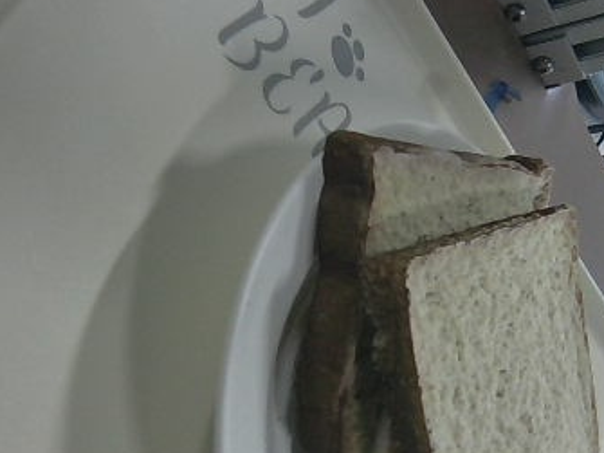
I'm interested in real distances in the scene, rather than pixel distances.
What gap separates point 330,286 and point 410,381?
35 millimetres

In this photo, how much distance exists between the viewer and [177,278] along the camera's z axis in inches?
9.29

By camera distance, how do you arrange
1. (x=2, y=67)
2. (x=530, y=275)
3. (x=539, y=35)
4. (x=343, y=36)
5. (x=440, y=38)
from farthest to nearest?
1. (x=539, y=35)
2. (x=440, y=38)
3. (x=343, y=36)
4. (x=530, y=275)
5. (x=2, y=67)

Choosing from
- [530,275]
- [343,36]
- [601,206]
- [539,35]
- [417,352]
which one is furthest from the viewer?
[601,206]

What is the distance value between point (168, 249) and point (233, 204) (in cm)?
2.9

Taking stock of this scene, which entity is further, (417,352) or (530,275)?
(530,275)

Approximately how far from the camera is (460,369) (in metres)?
0.243

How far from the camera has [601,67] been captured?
1.301 feet

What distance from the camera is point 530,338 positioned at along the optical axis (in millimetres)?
275

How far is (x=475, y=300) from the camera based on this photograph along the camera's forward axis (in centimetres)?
25.0

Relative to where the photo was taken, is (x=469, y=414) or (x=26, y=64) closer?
(x=26, y=64)

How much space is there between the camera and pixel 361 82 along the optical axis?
31.2 centimetres

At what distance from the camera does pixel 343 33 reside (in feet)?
1.007

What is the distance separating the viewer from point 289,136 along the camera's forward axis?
0.279 m

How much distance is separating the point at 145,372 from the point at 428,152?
103mm

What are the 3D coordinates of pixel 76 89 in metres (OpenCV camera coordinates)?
(-0.057, -0.035, 0.219)

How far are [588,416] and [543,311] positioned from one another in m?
0.056

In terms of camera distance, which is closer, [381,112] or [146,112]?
[146,112]

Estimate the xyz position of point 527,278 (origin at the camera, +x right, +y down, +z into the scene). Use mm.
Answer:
(74, 17, 273)

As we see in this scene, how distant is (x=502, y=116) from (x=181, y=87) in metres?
0.193

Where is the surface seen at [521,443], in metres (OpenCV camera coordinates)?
(0.072, 0.070, 0.268)

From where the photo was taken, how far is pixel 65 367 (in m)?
0.207

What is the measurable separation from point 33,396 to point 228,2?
5.28 inches
